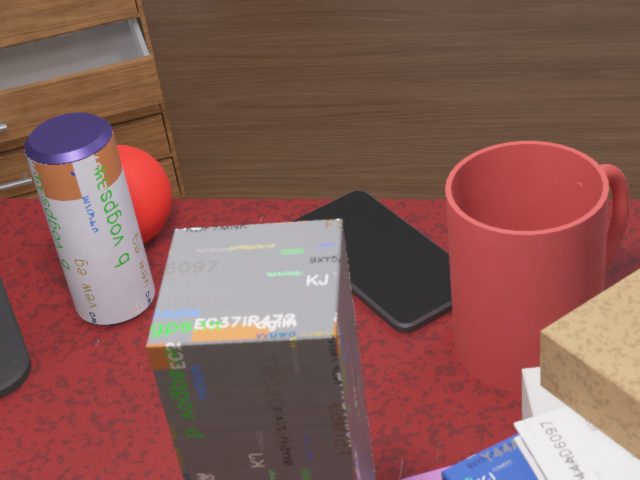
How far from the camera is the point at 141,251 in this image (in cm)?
72.9

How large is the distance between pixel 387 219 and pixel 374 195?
1.262 metres

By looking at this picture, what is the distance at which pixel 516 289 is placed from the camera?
23.92 inches

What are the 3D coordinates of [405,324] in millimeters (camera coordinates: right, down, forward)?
(52, 52, 699)

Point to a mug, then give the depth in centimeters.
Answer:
(526,265), 59.6 centimeters

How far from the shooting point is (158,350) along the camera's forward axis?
1.419 ft

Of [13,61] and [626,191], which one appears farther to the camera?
[13,61]

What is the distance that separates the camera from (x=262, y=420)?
1.488ft

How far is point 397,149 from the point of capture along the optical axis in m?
2.151

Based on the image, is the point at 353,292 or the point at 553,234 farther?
the point at 353,292

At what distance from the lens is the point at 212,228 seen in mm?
485

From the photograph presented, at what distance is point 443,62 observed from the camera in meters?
2.388

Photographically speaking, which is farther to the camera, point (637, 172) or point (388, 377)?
point (637, 172)

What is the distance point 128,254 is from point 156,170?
0.088 metres

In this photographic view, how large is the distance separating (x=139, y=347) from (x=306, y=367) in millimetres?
309

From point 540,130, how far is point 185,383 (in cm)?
178.5

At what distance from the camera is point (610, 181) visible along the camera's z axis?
655 millimetres

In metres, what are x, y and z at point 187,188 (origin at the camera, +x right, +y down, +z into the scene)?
(-0.246, -0.096, 2.130)
